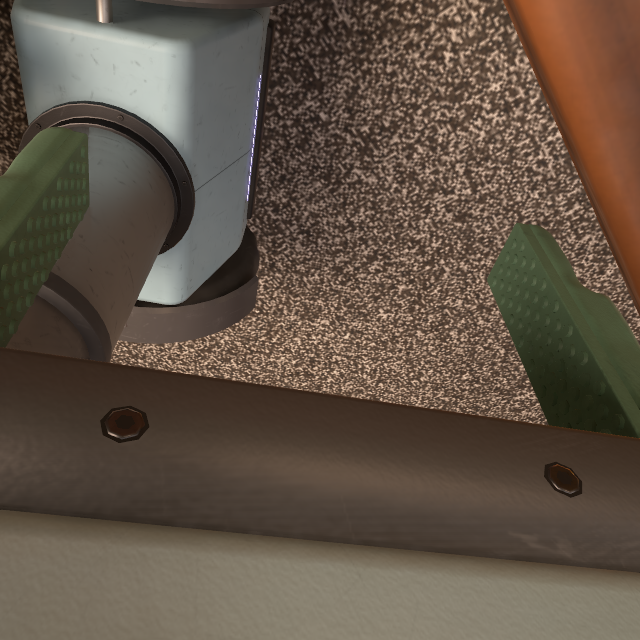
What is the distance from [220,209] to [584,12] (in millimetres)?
655

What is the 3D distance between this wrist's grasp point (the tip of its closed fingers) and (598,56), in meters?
0.09

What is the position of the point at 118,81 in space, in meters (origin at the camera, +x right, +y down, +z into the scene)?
(-0.203, -0.240, 0.571)

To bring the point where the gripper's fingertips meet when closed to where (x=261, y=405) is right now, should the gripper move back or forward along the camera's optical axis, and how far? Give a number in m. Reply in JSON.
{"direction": "back", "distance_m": 0.085}

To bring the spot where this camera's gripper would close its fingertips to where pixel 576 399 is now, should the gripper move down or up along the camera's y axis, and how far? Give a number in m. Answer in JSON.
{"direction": "down", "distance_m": 0.044}

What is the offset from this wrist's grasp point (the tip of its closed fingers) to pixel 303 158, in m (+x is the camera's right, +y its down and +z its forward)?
(-0.026, -0.259, 0.861)

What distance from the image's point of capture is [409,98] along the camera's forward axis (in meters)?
0.93

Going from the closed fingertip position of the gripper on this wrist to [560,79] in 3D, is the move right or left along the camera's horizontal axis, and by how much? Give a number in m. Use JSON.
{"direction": "right", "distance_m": 0.071}

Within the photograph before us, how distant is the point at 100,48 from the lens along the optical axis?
551mm

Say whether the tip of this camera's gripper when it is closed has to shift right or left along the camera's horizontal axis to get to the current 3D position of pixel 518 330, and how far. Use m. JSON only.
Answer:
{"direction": "right", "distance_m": 0.053}

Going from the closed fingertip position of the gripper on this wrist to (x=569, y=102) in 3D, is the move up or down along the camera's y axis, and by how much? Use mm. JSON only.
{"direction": "up", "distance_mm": 34}

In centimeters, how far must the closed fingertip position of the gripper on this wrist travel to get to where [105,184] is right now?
43.5

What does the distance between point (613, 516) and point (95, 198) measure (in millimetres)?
517

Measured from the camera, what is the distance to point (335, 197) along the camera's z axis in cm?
105.9

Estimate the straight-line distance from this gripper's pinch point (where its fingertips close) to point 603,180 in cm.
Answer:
9.7

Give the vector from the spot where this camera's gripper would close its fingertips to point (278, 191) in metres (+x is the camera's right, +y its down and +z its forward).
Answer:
(-0.074, -0.211, 0.907)

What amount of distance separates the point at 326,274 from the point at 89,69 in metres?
0.68

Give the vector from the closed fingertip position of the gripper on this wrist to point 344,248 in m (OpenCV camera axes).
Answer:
(0.052, -0.115, 0.983)

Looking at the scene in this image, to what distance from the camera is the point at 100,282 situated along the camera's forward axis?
18.38 inches

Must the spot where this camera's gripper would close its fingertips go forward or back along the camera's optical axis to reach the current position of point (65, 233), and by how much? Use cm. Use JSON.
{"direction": "back", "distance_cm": 2.3}
